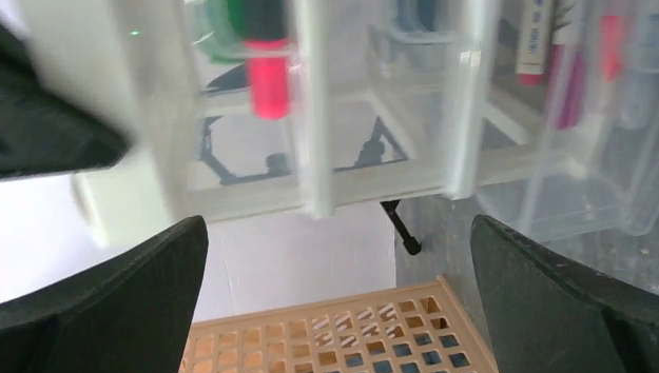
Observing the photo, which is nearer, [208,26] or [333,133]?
[208,26]

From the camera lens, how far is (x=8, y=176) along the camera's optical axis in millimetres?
158

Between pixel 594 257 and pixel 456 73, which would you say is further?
pixel 594 257

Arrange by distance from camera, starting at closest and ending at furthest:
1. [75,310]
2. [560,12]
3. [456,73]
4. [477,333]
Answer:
1. [75,310]
2. [456,73]
3. [560,12]
4. [477,333]

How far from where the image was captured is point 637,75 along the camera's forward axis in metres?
0.184

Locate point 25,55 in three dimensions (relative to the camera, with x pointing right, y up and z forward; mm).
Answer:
(-103, 45, 155)

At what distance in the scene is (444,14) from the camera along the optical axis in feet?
0.570

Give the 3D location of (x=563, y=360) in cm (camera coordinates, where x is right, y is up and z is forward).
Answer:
(4.5, -3.4, 8.7)

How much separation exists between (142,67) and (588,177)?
210 millimetres

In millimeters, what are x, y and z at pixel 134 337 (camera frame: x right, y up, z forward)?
(-42, -32, 100)

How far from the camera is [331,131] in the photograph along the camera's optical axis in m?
0.182

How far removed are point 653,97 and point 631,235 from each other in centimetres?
6.3

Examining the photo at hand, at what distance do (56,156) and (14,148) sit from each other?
1.2 centimetres

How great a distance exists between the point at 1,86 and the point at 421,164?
163 mm

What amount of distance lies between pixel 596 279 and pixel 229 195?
14.5 centimetres

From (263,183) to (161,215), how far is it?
43mm

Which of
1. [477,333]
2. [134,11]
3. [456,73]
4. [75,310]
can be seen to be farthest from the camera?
[477,333]

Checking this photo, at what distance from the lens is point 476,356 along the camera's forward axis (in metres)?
0.370

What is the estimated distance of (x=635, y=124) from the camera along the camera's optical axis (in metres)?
0.189

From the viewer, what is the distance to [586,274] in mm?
94

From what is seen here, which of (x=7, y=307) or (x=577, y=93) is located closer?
(x=7, y=307)

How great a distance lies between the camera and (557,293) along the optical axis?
0.089 metres

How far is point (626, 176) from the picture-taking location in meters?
0.199
